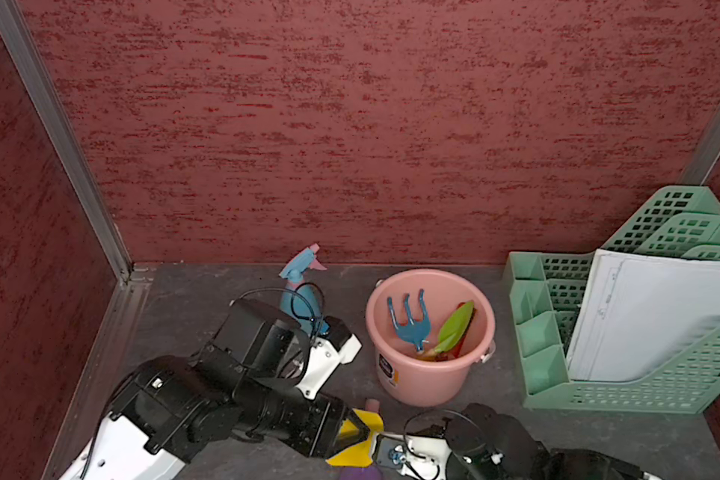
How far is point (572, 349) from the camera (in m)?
0.957
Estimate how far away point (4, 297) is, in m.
0.857
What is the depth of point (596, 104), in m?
0.966
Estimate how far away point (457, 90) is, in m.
0.939
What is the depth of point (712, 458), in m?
0.958
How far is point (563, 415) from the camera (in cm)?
100.2
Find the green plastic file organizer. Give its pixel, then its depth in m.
(548, 289), 1.086 m
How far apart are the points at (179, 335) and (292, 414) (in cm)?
63.3
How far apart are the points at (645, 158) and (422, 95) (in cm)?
46.5
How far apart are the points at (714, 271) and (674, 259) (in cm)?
6.8
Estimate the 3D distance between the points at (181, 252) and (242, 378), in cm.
83.0
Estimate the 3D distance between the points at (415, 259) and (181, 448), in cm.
89.5
